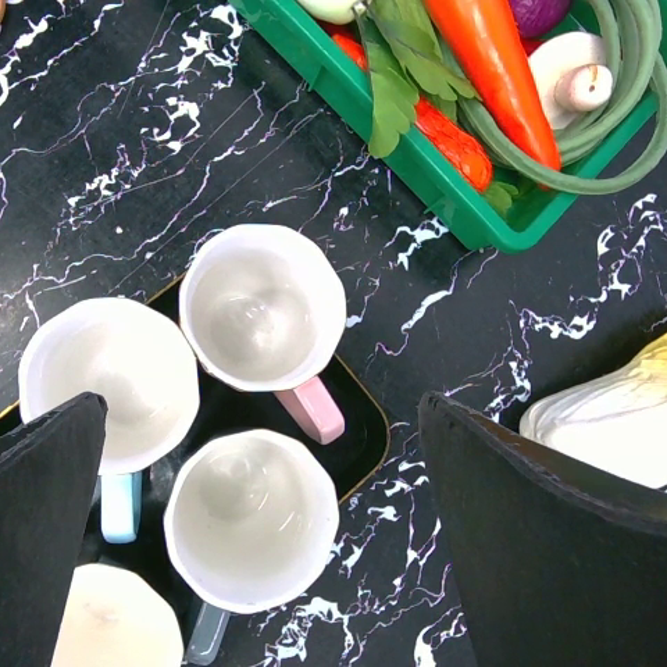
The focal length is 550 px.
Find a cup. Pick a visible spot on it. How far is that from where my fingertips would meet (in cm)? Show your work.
Where the fingertips would meet: at (263, 410), depth ≈ 14.9 cm
Cup: at (261, 292), depth ≈ 30.6 cm
Forward = object depth - fingertip depth = 30.6 - 14.9 = 15.7 cm
Right of the fingertips ≈ -0.2 cm
Down from the fingertips ≈ -4.6 cm
Distance = sqrt(forward^2 + right^2 + down^2) = sqrt(15.7^2 + (-0.2)^2 + (-4.6)^2) = 16.4 cm
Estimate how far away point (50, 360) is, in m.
0.252
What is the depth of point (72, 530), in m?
0.124
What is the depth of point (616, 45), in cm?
36.7
